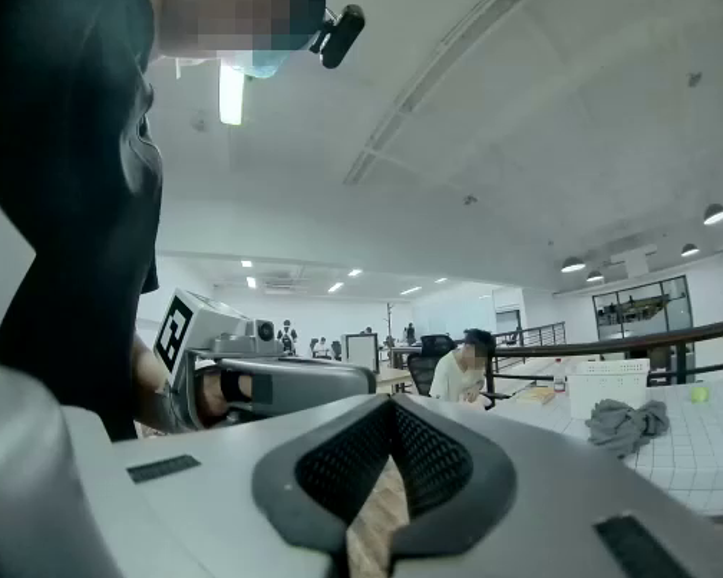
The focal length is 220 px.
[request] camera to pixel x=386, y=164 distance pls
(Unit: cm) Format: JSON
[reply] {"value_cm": 271.4}
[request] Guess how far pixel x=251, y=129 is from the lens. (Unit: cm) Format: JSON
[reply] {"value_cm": 201.6}
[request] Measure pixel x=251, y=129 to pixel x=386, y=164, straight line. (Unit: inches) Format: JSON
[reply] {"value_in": 68.5}
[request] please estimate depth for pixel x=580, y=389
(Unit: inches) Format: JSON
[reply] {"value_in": 22.5}
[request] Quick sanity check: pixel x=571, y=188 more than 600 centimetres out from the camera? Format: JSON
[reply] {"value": false}
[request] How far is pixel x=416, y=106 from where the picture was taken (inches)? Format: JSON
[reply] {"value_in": 69.5}
